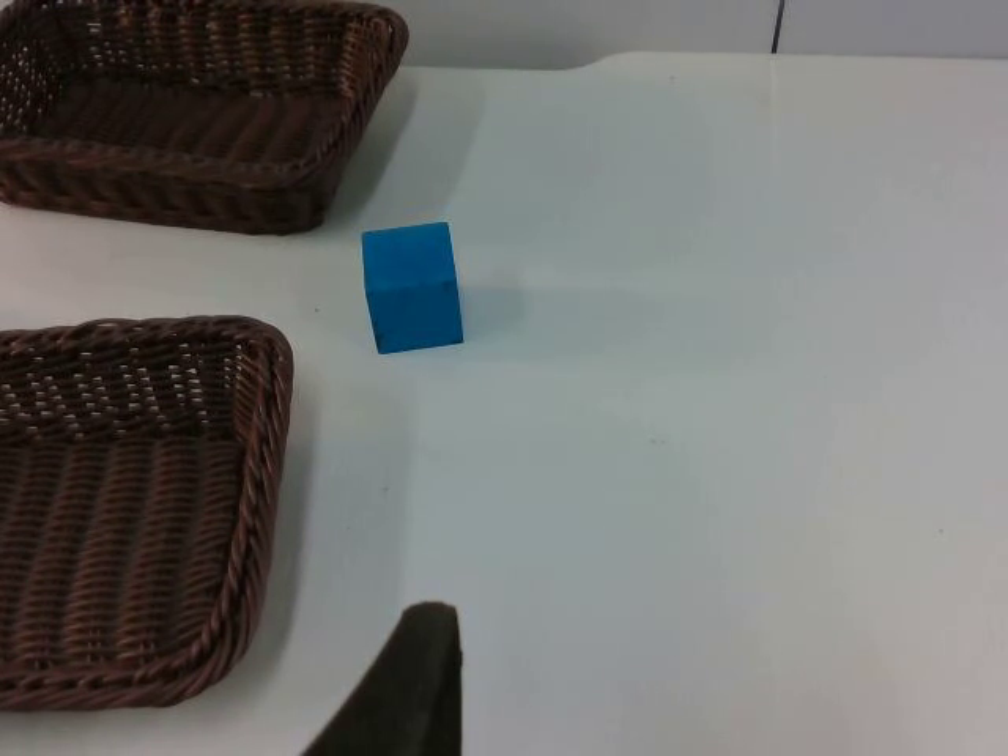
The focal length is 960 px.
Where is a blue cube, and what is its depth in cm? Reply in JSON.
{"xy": [411, 284], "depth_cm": 50.1}
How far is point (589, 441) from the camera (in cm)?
48.9
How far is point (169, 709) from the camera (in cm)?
40.8
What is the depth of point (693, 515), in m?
0.46
